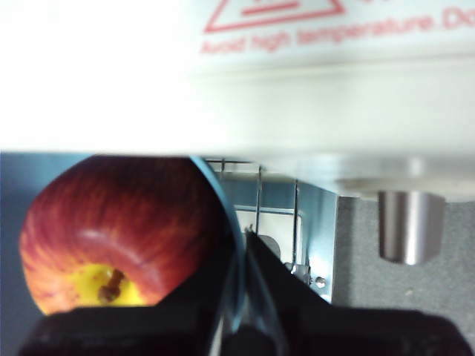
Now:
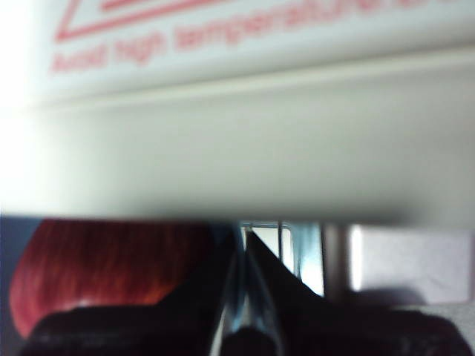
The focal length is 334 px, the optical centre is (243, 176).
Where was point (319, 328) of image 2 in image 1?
on the gripper
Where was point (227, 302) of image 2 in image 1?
on the gripper
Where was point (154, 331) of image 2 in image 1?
on the gripper
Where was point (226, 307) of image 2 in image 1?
on the gripper
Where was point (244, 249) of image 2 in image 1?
on the gripper
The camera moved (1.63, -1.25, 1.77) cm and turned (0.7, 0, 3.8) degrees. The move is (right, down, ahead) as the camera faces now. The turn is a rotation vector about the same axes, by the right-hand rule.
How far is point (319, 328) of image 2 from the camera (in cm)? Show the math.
In image 1: it moves with the camera, so can't triangulate
Depth by eye ~ 5.4 cm
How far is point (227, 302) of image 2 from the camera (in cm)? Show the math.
In image 1: it moves with the camera, so can't triangulate
Depth by eye ~ 9.9 cm
